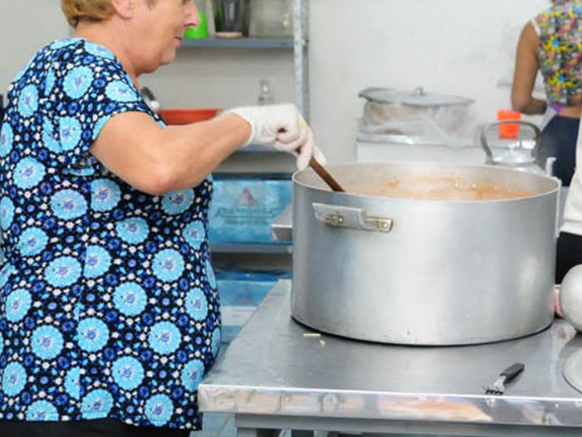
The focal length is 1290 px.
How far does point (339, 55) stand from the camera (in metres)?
5.17

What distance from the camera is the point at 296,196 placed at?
77.0 inches

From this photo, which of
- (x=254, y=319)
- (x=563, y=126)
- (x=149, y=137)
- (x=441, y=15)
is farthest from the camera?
(x=441, y=15)

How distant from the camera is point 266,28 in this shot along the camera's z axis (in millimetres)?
4987

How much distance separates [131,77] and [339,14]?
10.9 ft

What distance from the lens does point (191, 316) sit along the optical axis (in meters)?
1.87

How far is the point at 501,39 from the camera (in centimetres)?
507

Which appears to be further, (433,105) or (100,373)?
(433,105)

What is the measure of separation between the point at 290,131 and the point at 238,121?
0.31 ft

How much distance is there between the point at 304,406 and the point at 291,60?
356 centimetres

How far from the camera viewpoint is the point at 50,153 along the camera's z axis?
1.78 m

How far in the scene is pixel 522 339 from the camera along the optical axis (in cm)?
196

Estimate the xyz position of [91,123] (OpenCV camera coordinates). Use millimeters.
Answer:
(-264, -127, 1741)

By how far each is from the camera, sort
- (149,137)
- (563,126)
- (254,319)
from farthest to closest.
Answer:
1. (563,126)
2. (254,319)
3. (149,137)

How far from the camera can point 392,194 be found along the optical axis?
7.17 ft

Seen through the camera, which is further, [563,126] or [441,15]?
[441,15]

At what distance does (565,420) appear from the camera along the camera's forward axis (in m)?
1.71

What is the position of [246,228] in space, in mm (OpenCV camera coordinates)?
(-173, 39, 5042)

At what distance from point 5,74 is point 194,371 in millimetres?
3725

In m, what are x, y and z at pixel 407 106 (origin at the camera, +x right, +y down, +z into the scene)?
(0.43, -0.41, 4.70)

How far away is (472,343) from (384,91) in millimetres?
3023

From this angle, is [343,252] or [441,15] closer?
[343,252]

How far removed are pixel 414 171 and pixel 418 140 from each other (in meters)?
2.49
